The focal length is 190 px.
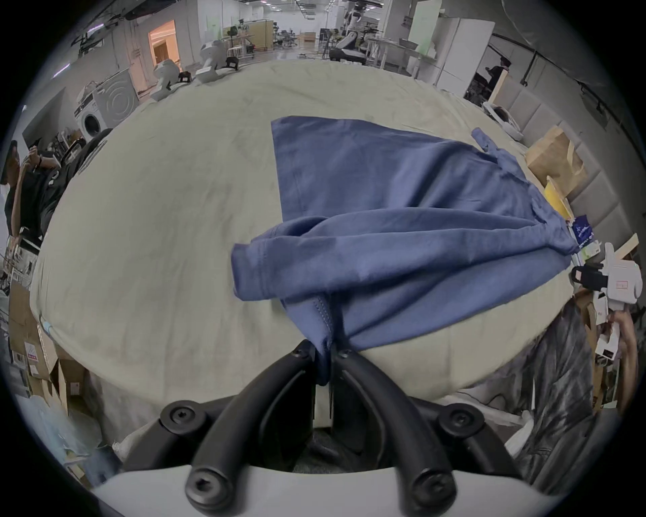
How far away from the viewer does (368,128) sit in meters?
0.23

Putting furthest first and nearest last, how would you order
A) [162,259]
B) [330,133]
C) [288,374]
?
[330,133] > [162,259] > [288,374]

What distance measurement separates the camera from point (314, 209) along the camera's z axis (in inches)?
6.50

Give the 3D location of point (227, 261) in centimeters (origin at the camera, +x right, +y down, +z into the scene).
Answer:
(-7.5, 0.2, 13.8)

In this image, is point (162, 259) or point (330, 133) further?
point (330, 133)

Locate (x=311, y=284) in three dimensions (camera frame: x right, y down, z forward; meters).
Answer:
(-0.007, 0.016, 0.122)

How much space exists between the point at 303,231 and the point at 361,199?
0.07m

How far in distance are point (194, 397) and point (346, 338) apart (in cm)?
12.9

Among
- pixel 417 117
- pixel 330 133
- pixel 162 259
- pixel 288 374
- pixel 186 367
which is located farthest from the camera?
pixel 417 117

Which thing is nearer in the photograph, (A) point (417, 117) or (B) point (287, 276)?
(B) point (287, 276)

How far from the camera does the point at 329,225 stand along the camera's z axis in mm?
148

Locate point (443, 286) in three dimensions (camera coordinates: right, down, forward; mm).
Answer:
(109, 25, 150)

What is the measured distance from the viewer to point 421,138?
0.24 metres

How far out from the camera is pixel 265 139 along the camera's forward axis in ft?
0.67

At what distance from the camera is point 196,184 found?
167mm

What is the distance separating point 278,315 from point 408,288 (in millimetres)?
101

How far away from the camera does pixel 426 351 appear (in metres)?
0.14

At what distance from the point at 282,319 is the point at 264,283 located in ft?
0.10

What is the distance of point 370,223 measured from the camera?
0.15 m

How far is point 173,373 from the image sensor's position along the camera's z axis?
101 millimetres

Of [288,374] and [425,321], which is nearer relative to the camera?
[288,374]

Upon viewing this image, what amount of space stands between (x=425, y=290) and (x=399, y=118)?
319 millimetres

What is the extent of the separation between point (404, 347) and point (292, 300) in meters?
0.10
